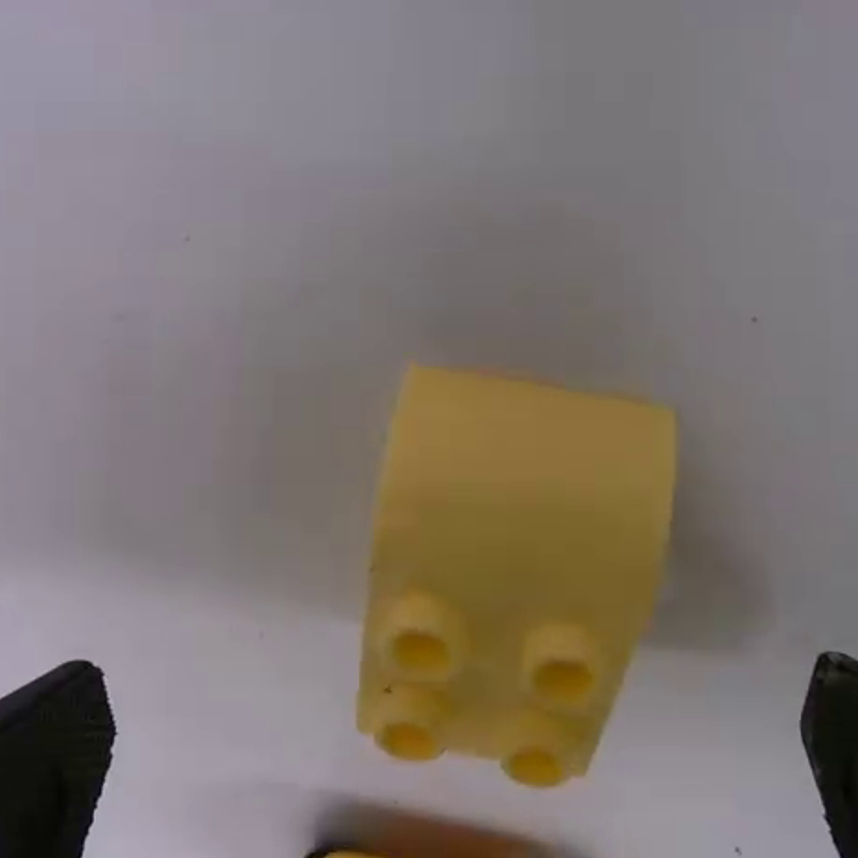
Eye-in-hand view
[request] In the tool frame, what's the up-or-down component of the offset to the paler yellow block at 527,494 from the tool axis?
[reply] up: 3.3 centimeters
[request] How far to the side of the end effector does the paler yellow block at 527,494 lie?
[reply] right: 0.8 centimeters
